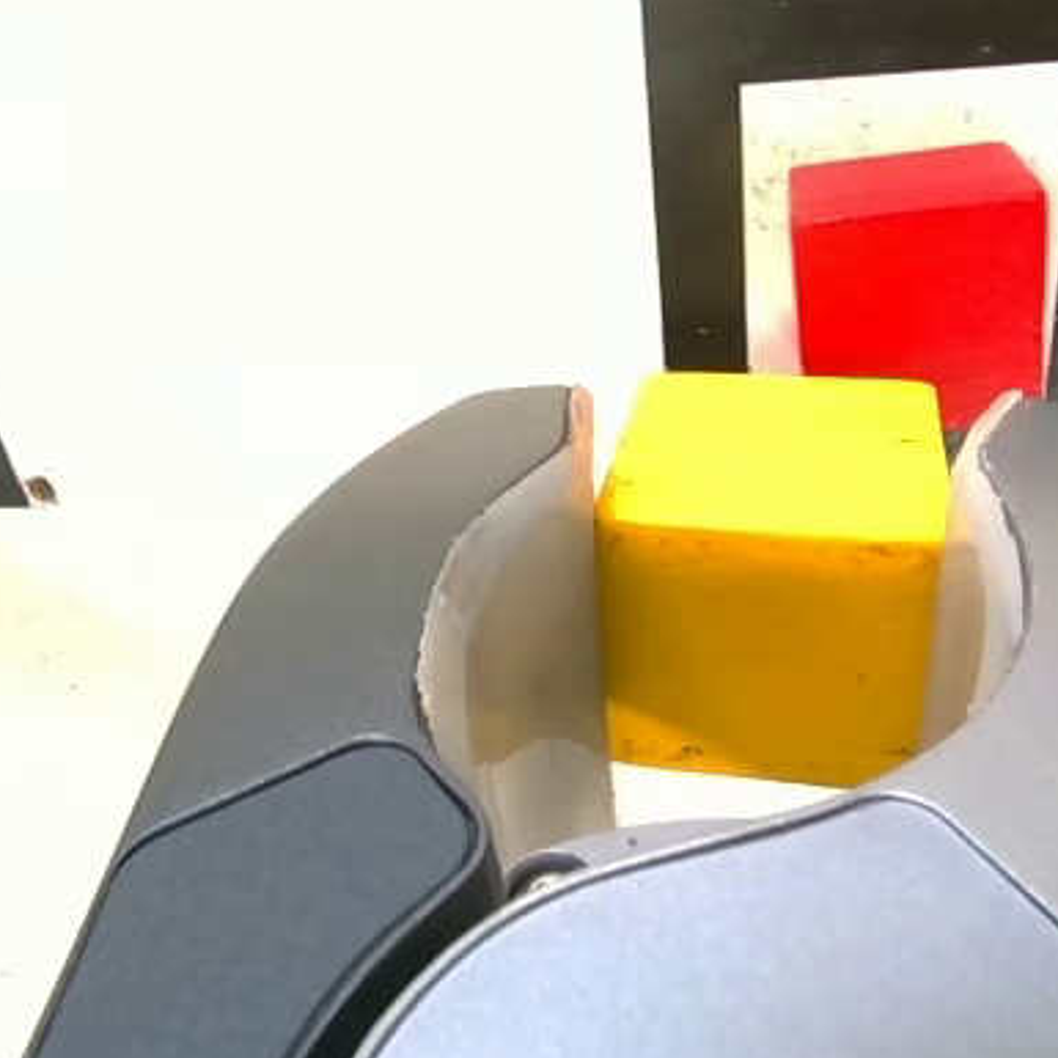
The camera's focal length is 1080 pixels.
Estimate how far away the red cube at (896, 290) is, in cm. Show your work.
True size ≈ 3.9 cm
Edge pixels: (796, 299), (1043, 279)
Size in the image = √((1043 - 796)² + (299 - 279)²) = 248 px
Depth = focal length · true size / size in the image = 1080 · 3.9 / 248 = 17.0 cm
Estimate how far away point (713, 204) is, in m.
0.216
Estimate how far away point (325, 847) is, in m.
0.068
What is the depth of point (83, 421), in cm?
26.6
